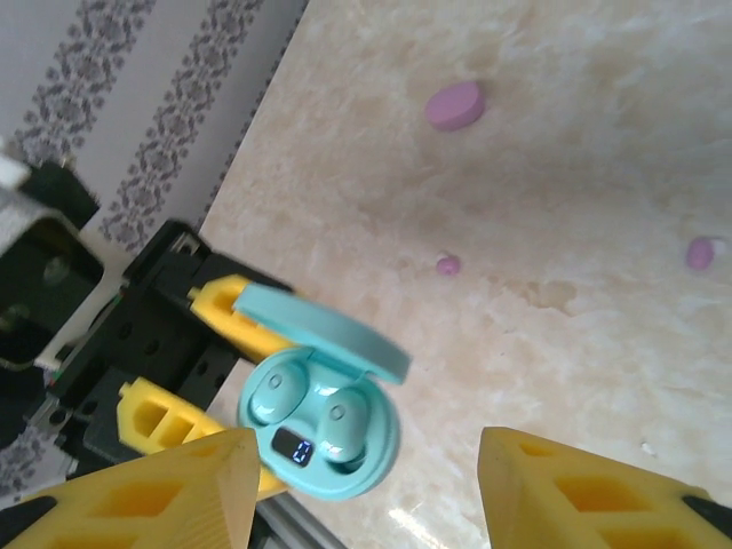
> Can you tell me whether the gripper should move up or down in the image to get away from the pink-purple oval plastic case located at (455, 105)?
down
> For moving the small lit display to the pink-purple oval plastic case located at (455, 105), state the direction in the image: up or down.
up
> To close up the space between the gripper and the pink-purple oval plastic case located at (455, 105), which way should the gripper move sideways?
right
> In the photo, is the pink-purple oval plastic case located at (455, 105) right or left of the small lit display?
right
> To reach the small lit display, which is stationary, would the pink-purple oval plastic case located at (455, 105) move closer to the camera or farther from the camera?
closer
